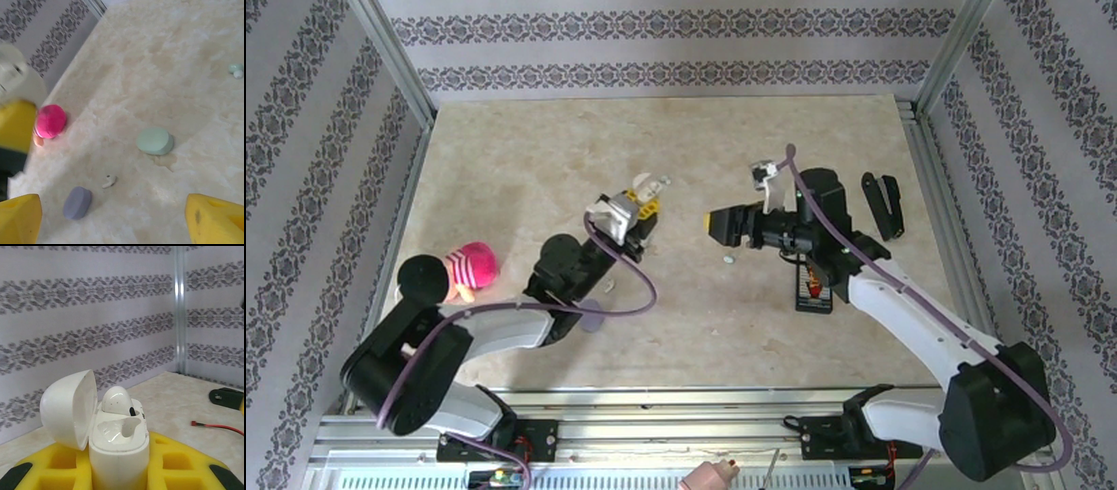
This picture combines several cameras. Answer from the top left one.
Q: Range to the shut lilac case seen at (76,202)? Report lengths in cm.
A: 36.6 centimetres
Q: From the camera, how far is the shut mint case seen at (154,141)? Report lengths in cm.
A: 32.8 centimetres
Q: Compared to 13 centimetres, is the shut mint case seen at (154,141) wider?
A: No
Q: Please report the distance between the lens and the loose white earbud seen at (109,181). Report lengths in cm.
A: 36.8 centimetres
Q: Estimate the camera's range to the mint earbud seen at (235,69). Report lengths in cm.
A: 31.6 centimetres
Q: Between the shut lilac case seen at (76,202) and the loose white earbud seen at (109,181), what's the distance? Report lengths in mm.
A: 70 millimetres
